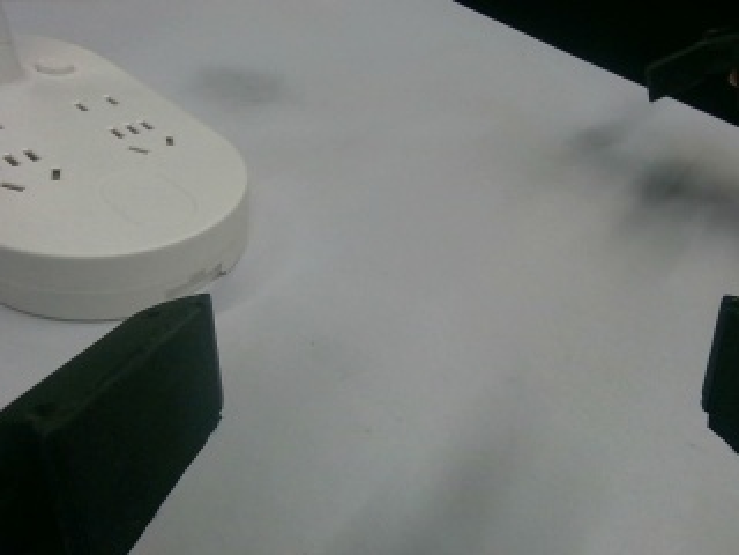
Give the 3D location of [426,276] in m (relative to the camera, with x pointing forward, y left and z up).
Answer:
(0.230, -0.027, 0.001)

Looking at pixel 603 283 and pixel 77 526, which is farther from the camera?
pixel 603 283

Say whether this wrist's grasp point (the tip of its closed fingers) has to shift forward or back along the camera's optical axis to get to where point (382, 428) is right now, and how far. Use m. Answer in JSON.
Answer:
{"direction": "forward", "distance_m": 0.059}

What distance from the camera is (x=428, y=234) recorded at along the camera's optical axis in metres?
0.25

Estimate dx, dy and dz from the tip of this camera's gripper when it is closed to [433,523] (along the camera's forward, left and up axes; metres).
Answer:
(0.038, 0.001, -0.067)

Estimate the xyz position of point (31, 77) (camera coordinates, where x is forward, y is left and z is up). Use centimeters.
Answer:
(22.7, 14.4, 8.5)

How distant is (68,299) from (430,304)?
0.13 m

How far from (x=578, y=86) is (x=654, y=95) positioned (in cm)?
15.8

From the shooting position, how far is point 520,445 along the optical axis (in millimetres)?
174

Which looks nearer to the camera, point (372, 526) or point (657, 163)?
point (372, 526)

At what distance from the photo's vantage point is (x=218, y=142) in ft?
0.73

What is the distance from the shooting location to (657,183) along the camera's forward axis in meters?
0.34

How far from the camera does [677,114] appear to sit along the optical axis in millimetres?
460

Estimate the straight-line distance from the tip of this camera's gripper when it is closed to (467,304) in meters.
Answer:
0.11

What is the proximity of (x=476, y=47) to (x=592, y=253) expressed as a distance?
0.981ft

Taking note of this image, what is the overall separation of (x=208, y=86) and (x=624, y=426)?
11.70 inches

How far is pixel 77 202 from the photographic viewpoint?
178mm

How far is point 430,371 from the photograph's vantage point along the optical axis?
19.2 cm

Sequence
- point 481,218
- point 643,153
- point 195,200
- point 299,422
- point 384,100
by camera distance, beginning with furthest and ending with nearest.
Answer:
point 643,153 → point 384,100 → point 481,218 → point 195,200 → point 299,422

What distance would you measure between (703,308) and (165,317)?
0.27m

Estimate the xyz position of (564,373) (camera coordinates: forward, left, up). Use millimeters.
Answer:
(201, -81, -40)

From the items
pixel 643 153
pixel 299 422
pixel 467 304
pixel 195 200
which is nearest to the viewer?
pixel 299 422

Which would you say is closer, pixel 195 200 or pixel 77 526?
pixel 77 526

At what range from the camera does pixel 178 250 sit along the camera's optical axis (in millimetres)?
175

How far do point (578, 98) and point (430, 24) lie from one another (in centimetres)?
17.0

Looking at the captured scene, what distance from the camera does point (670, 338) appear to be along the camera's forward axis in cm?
22.8

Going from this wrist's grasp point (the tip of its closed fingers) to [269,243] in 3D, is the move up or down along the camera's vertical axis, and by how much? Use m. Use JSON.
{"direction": "up", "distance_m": 0.022}
